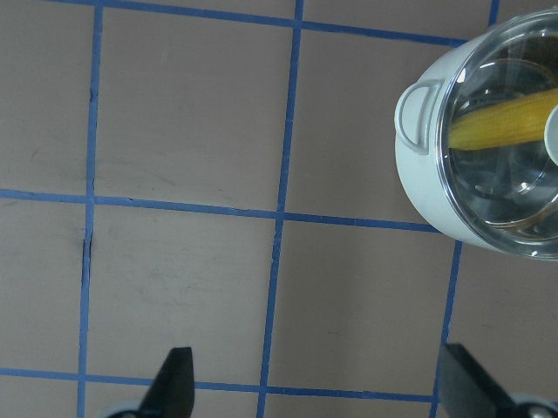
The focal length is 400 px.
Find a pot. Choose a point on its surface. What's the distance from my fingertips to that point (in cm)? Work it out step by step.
Where the fingertips would meet: at (312, 355), depth ≈ 16.0 cm
Pot: at (418, 174), depth ≈ 42.8 cm
Ahead = object depth - fingertip depth = 42.8 - 16.0 = 26.8 cm
Right of the fingertips ≈ 13.3 cm
Down from the fingertips ≈ -9.4 cm
Total distance = sqrt(ahead^2 + right^2 + down^2) = sqrt(26.8^2 + 13.3^2 + (-9.4)^2) = 31.4 cm
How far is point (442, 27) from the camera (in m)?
0.505
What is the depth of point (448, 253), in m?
0.537
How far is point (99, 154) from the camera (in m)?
0.503
